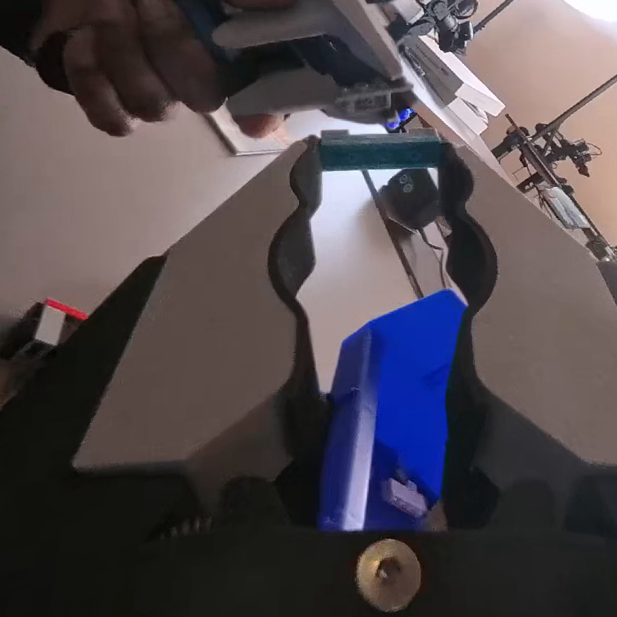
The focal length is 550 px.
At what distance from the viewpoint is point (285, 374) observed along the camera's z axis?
0.078 m

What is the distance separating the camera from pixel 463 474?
358 mm

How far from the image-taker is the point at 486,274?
0.093m

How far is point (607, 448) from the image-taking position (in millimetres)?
66

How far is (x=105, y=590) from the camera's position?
0.192 feet

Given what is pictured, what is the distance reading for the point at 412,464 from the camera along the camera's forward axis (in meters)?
0.382

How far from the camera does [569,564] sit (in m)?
0.054
